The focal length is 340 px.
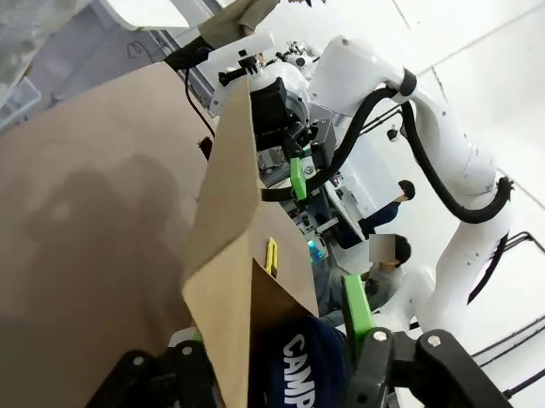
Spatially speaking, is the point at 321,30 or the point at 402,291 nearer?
the point at 402,291

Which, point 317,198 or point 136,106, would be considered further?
point 317,198

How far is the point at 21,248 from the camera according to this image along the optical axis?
0.21 meters

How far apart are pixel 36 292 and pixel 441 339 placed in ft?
0.83

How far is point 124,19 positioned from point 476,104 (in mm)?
4321

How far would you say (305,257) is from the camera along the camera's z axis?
83.9 centimetres

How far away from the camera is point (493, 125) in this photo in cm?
371.2

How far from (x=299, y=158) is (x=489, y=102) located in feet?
14.72

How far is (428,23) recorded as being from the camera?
3.23 metres

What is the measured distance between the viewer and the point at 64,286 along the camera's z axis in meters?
0.23

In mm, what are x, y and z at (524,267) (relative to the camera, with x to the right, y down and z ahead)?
(2125, 544, 2283)

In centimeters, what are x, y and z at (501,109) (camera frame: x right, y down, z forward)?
(300.9, -124.9, 365.7)

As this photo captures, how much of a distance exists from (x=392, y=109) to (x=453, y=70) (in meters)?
1.64

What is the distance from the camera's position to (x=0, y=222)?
0.20 metres

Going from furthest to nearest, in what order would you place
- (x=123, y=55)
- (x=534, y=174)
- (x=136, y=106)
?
(x=534, y=174) → (x=123, y=55) → (x=136, y=106)

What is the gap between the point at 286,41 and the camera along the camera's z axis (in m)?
3.45

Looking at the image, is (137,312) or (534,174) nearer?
(137,312)

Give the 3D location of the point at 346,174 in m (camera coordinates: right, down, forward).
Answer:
(0.567, -0.226, 2.549)

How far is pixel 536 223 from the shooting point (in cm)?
247.0

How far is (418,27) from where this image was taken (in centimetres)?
326.8

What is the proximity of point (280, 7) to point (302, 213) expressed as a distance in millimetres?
2284

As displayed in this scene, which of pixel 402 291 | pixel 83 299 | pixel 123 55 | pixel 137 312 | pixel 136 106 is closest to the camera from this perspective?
pixel 83 299

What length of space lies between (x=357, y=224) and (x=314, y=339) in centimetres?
226.6
